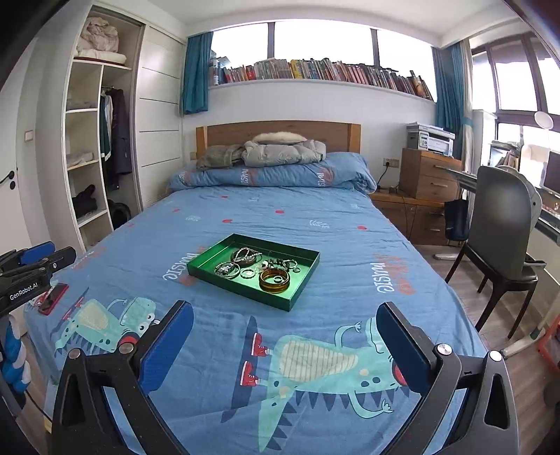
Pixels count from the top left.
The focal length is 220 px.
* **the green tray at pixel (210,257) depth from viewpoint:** 0.609 meters
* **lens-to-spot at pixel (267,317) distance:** 0.418 meters
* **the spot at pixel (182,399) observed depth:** 0.244 meters
